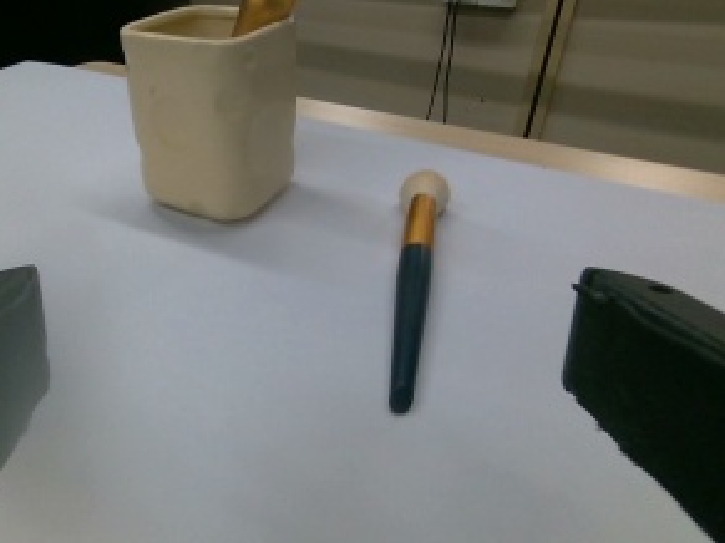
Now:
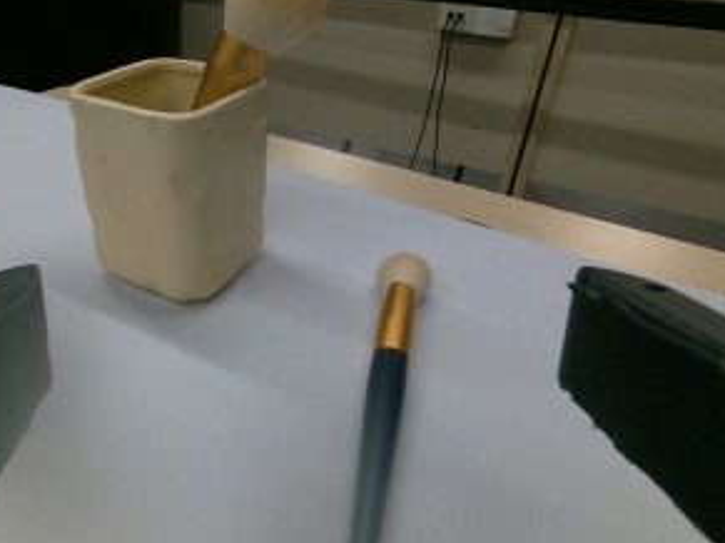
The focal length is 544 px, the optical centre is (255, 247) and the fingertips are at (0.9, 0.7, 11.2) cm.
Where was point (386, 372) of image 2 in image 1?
[414, 263]
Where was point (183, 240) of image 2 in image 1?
[226, 159]
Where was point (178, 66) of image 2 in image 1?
[213, 12]
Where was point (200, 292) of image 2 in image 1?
[241, 210]
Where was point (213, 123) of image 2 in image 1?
[252, 49]
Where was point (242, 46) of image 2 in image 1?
out of view
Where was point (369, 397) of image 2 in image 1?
[399, 289]
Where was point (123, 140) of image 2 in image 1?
[172, 69]
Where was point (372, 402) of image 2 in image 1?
[402, 291]
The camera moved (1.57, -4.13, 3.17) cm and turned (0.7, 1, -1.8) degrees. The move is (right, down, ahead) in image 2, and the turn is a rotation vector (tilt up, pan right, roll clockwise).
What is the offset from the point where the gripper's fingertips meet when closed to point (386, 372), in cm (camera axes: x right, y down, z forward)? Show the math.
In image 1: (414, 263)
Lens distortion: small
With the camera's turn undone = (414, 263) rotated by (-0.7, -1, 1.8) degrees = (403, 274)
Parallax in y = 274 - 372 = -98 px
Pixels from centre = 274 - 247 = 27 px
Depth = (focal length · move down - pixels from centre · move ahead) / parallax = (544 · (-4.13) - 27 · 3.17) / (-98) = (-2246.72 - 85.59) / (-98) = -2332.31 / (-98) = 23.8 cm
Right of the camera = (x - centre x) · depth / focal length = (386 - 255) · 23.8 / 544 = 5.7 cm
Down from the camera = (y - centre y) · depth / focal length = (372 - 247) · 23.8 / 544 = 5.5 cm
Offset = (right, down, depth) - fingertips = (5.7, 5.5, 23.8) - (0.9, 0.7, 11.2) = (4.8, 4.8, 12.6) cm
Would the fingertips close on that exact spot? no
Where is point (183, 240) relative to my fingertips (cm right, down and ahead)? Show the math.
In image 1: (226, 159)
Lens distortion: small
With the camera's turn undone = (226, 159) rotated by (-0.7, -1, 1.8) degrees = (219, 165)
Parallax in y = 165 - 240 = -75 px
Pixels from centre = 165 - 247 = -82 px
Depth = (focal length · move down - pixels from centre · move ahead) / parallax = (544 · (-4.13) - (-82) · 3.17) / (-75) = (-2246.72 - (-259.94)) / (-75) = -1986.78 / (-75) = 26.5 cm
Right of the camera = (x - centre x) · depth / focal length = (183 - 255) · 26.5 / 544 = -3.5 cm
Down from the camera = (y - centre y) · depth / focal length = (240 - 247) · 26.5 / 544 = -0.3 cm
Offset = (right, down, depth) - fingertips = (-3.5, -0.3, 26.5) - (0.9, 0.7, 11.2) = (-4.4, -1.0, 15.3) cm
Would the fingertips close on that exact spot? no
